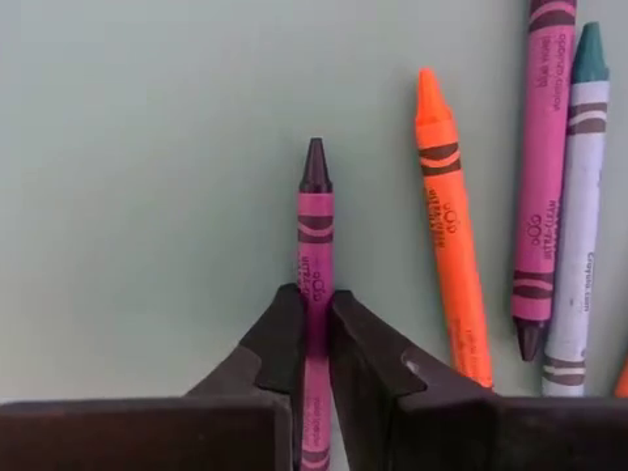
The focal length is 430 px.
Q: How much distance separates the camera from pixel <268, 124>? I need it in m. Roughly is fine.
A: 0.11 m
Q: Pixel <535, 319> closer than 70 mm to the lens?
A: no
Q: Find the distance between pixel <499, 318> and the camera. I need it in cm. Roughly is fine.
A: 12 cm
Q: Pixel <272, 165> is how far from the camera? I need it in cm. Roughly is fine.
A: 11 cm
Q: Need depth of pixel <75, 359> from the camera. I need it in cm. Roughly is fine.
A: 12 cm
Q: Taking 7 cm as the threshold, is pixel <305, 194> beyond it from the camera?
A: yes
